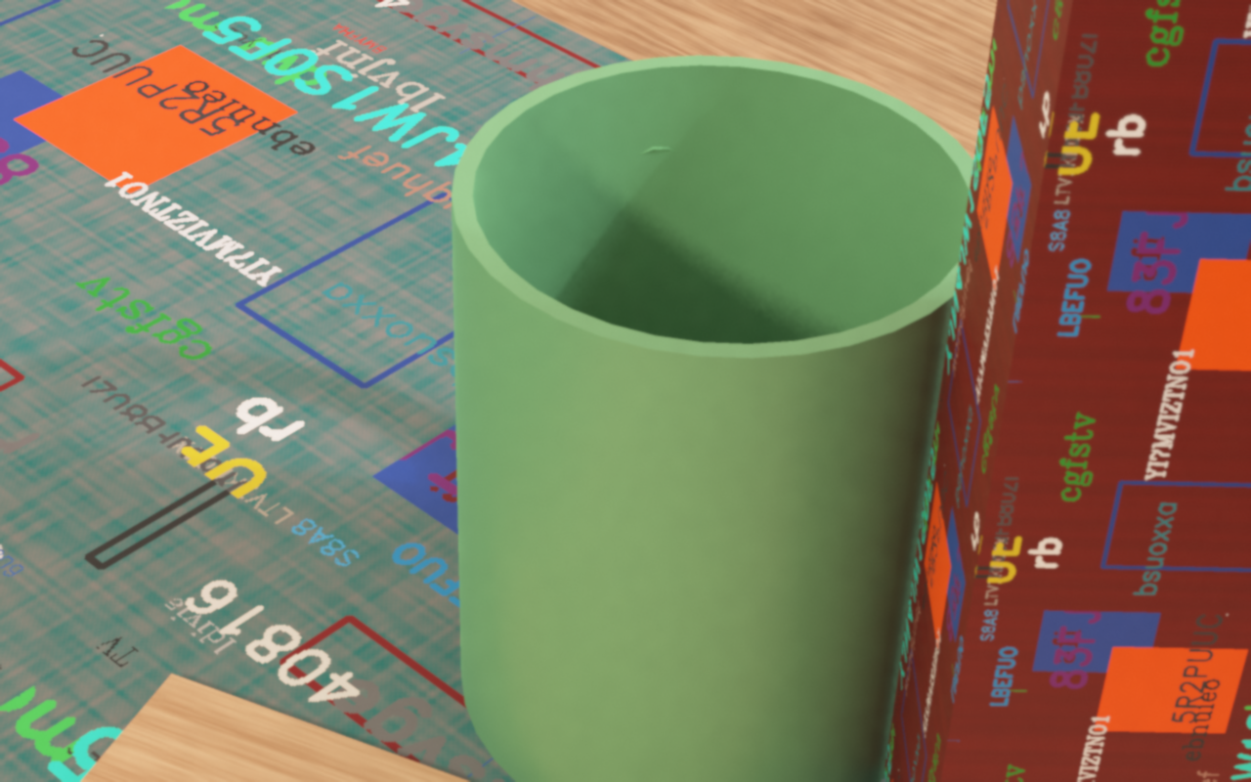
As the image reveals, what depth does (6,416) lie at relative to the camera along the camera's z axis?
0.436m

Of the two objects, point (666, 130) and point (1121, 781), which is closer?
point (1121, 781)

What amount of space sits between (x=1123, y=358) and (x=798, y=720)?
0.099 metres

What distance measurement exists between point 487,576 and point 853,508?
0.198ft

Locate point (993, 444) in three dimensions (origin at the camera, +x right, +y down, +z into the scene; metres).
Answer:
(0.044, 0.006, 0.278)

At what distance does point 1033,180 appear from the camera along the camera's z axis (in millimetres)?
257

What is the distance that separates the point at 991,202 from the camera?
283 millimetres

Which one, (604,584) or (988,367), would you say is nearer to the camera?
(988,367)

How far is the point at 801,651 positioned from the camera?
0.336 meters

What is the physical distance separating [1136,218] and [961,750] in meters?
0.086

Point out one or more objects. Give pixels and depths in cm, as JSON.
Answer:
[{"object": "mug", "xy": [687, 473], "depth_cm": 31.2}]

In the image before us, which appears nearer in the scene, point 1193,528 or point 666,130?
point 1193,528

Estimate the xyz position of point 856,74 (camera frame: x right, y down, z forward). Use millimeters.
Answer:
(189, -259, 1886)

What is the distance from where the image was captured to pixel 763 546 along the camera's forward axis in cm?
32.0

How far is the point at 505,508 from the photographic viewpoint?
1.097 feet

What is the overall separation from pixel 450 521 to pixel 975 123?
1468 millimetres

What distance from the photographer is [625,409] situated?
308 mm

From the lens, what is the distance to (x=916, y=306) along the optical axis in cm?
30.9
